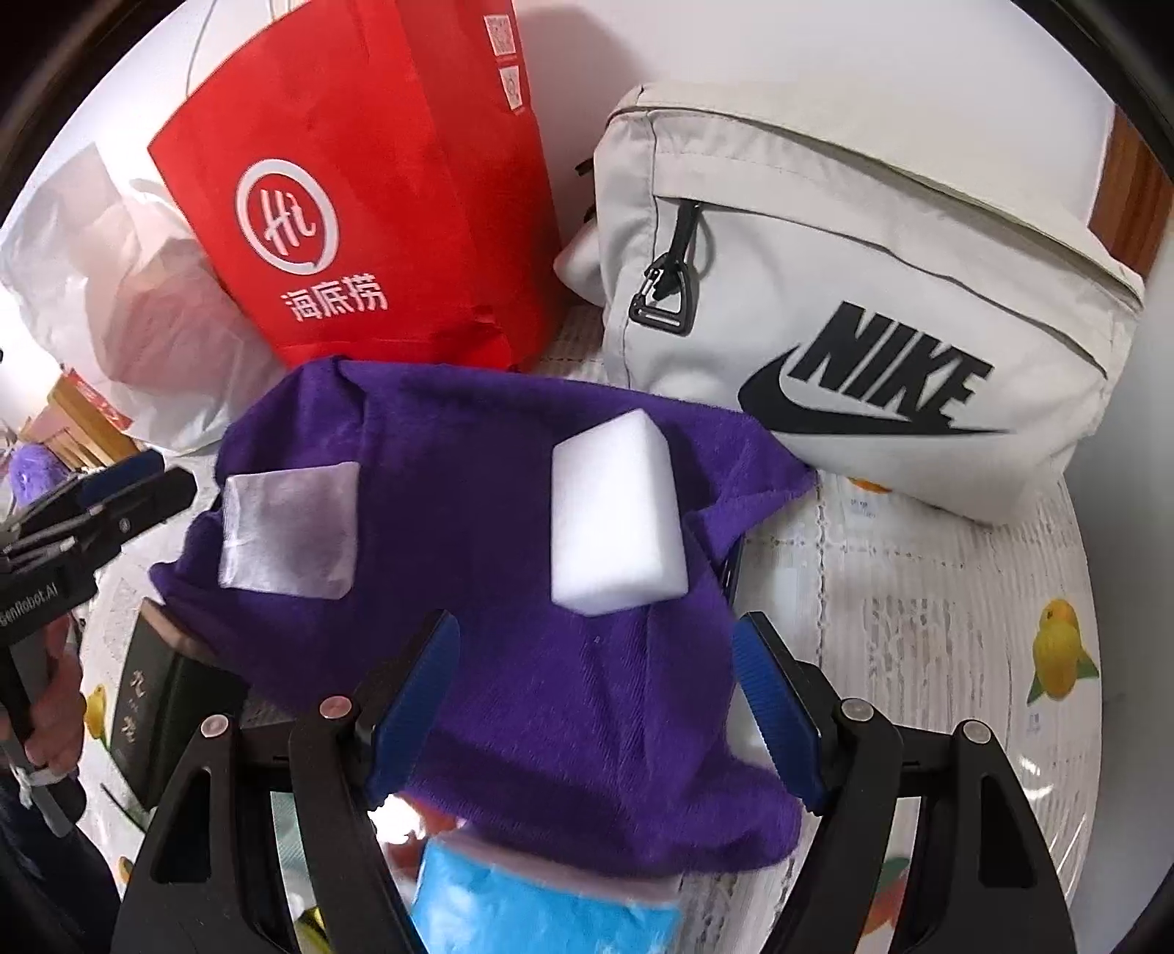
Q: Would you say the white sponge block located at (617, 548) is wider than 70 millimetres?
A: no
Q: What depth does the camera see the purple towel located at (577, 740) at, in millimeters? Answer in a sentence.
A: Judging by eye, the purple towel located at (577, 740) is 173 millimetres from the camera.
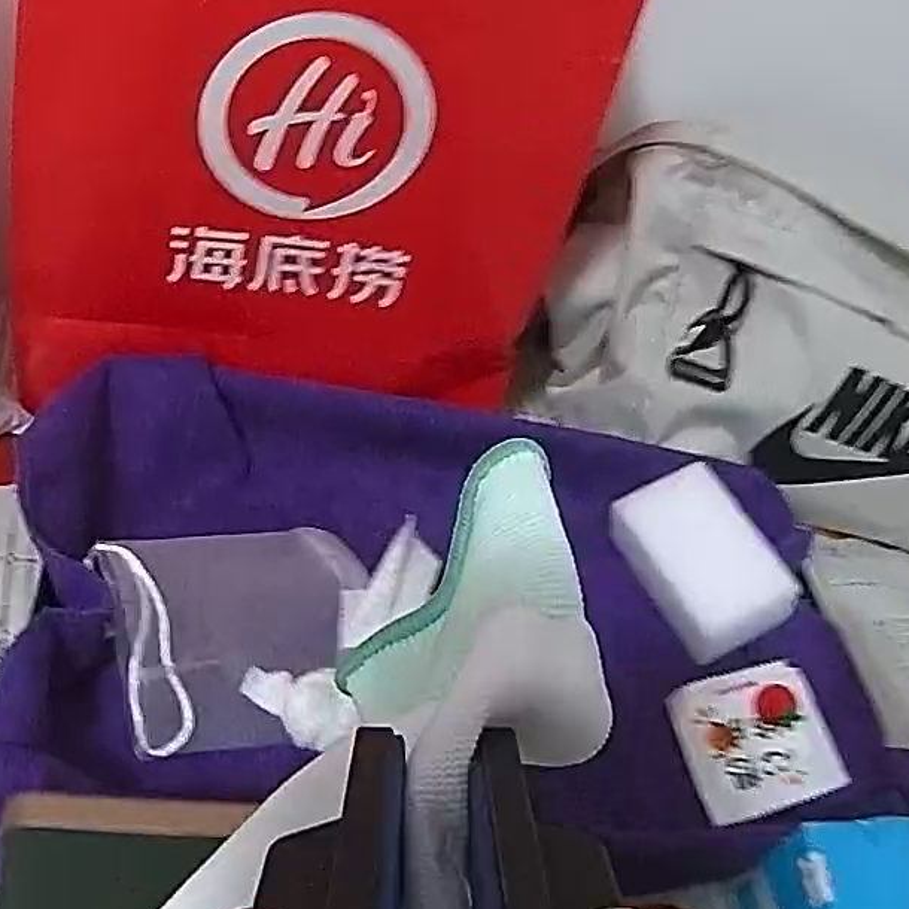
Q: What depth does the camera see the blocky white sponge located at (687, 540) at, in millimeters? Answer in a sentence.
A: Judging by eye, the blocky white sponge located at (687, 540) is 392 millimetres from the camera.
